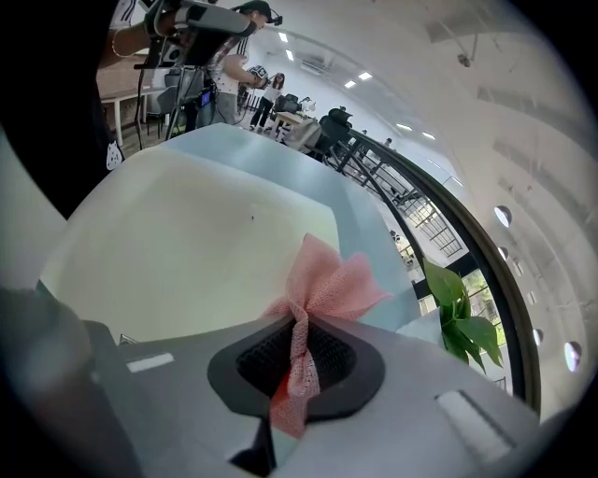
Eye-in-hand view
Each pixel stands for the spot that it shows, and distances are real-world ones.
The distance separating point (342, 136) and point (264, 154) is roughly 1.47 m.
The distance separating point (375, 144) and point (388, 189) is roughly 3.30 m.
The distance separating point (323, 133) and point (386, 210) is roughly 2.96 m.
